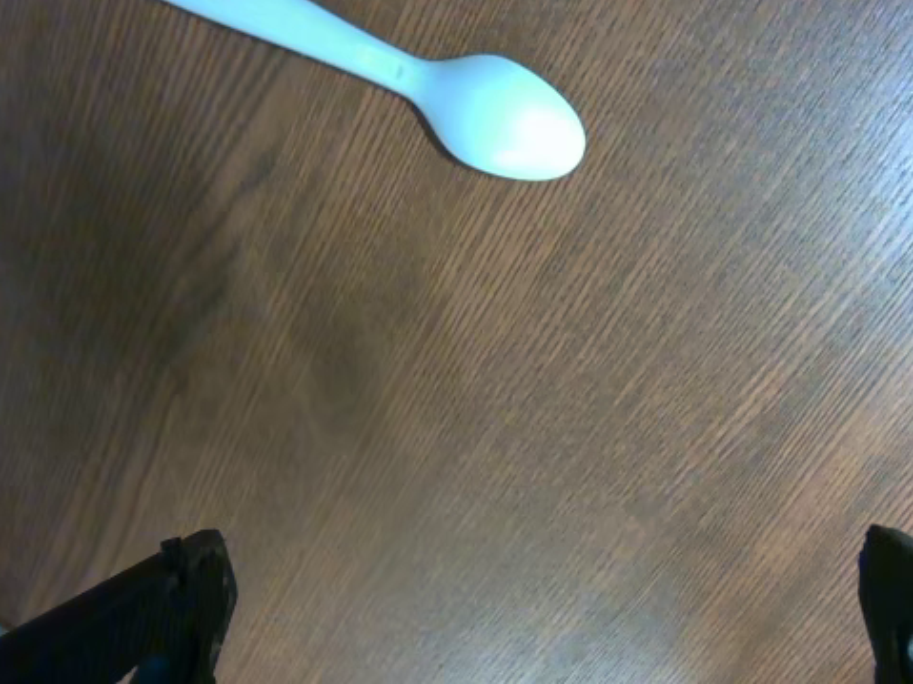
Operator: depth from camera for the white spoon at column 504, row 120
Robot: 19.0 cm.
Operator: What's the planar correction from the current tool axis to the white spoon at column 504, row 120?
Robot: 0.9 cm left and 5.3 cm up.
